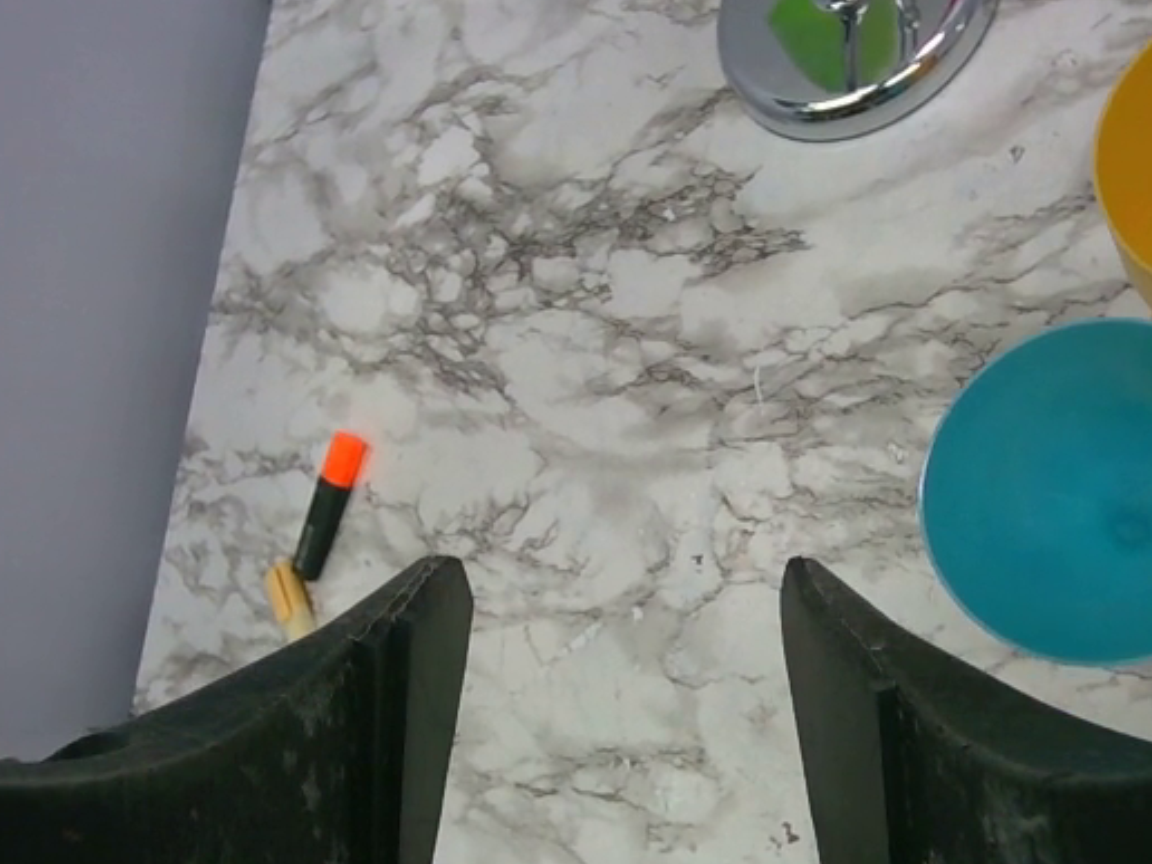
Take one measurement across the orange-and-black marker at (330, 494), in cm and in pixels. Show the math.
Real size ≈ 10.6 cm
Opposite edges: (301, 575), (353, 435)
Size in the image = √((353 - 301)² + (575 - 435)²) = 149 px
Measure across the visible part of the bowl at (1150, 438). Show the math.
Real size ≈ 8.3 cm
Opposite edges: (1107, 320), (1107, 664)
Size in the image = 664 - 320 = 344 px
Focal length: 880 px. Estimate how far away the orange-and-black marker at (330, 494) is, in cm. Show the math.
Depth = focal length · real size / size in the image = 880 · 10.6 / 149 = 62.6 cm
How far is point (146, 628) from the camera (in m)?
0.771
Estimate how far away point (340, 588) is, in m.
0.602
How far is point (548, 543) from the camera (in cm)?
50.8
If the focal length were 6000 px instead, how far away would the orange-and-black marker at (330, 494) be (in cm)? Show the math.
Depth = focal length · real size / size in the image = 6000 · 10.6 / 149 = 426.8 cm
